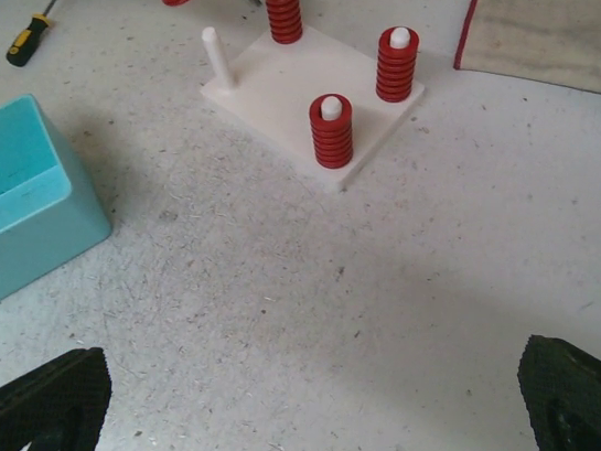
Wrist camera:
When you look at this picture and think about how far things are from the camera, which would you say is nearer, the point at (255, 384) or the plate at (282, 79)?
A) the point at (255, 384)
B) the plate at (282, 79)

A) the point at (255, 384)

Which one is closer up, the point at (64, 361) or the point at (109, 210)?
A) the point at (109, 210)
B) the point at (64, 361)

B) the point at (64, 361)

For this image, determine the depth of the point at (266, 43).
A) 0.245 m
B) 0.638 m
C) 0.152 m
D) 0.395 m

D) 0.395 m

If you measured from the camera, would the point at (31, 61) or the point at (15, 105) be closer?
A) the point at (31, 61)
B) the point at (15, 105)

B) the point at (15, 105)

Depth to the point at (513, 170), please.
A) 0.331 m
B) 0.168 m
C) 0.655 m
D) 1.295 m

A) 0.331 m

